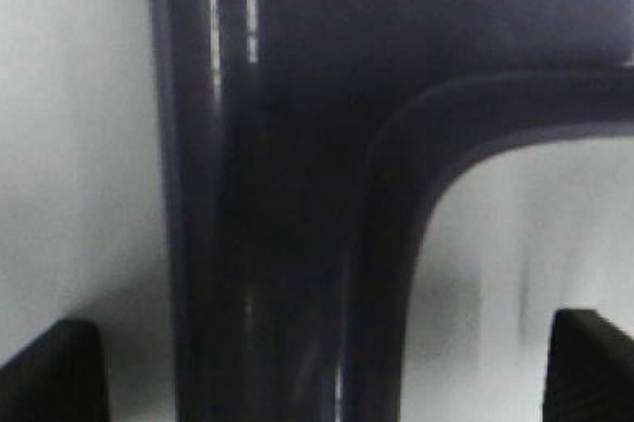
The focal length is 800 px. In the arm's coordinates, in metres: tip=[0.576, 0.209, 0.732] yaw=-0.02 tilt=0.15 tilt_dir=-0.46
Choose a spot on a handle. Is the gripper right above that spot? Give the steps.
Handle: pixel (272, 359)
Spot straight below the gripper: (313, 352)
Gap right in the picture ≈ -0.007 m
Gap up in the picture ≈ 0.000 m
Picture right, in the arm's axes = (cos(yaw), sin(yaw)) = (cos(-0.02), sin(-0.02)) = (1.000, -0.020)
Picture up, in the arm's axes = (-sin(yaw), cos(yaw)) = (0.020, 1.000)
Move = gap right × picture right + gap up × picture up = -0.007 × (1.000, -0.020) + 0.000 × (0.020, 1.000) = (-0.007, 0.000) m
Goal = tip + move = (0.576, 0.209) + (-0.007, 0.000) = (0.569, 0.209) m
Distance to move = √((-0.007)² + 0.000²) = 0.007 m
Lined up (within 0.02 m)? 0.007 < 0.02, so yes
